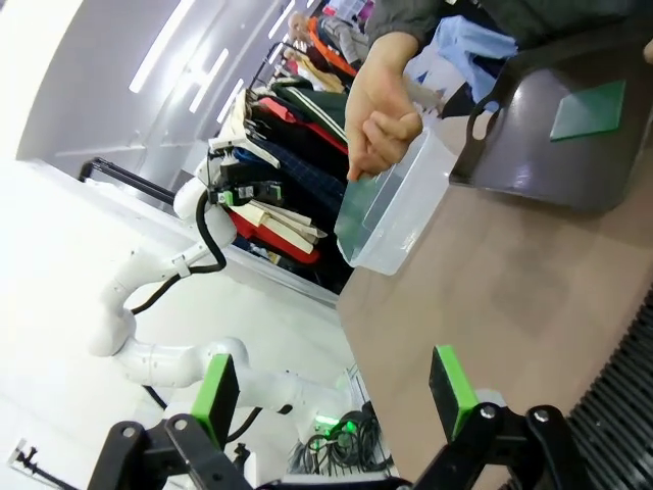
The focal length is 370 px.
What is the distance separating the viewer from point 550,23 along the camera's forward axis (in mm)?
427

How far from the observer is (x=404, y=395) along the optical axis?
22.10 inches

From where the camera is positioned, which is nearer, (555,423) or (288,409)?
(555,423)

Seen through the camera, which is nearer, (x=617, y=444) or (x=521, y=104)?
(x=617, y=444)

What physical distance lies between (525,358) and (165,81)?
4.125 meters

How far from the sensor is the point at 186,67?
376.6 centimetres

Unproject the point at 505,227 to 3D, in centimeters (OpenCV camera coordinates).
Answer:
(27.4, -4.1, 52.1)

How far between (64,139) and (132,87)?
3.149 feet

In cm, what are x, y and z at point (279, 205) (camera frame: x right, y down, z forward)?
(-26.0, -26.0, 196.7)

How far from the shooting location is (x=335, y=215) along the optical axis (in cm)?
204.7

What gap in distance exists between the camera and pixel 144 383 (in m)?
0.819

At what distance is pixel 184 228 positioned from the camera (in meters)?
2.146

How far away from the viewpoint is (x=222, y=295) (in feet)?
6.388

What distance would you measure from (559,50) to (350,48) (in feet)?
9.068

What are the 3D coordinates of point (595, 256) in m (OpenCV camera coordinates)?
(0.306, 0.003, 0.342)

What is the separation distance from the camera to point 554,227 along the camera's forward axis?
423 mm

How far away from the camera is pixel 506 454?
0.320ft

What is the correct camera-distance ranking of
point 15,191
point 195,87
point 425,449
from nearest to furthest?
point 425,449, point 15,191, point 195,87

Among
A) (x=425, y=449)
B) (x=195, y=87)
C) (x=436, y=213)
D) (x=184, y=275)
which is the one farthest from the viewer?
(x=195, y=87)

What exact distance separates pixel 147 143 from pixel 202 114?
7.369ft

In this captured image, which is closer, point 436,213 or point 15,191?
point 436,213

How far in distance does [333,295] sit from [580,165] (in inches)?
83.45

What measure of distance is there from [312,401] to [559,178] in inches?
30.56
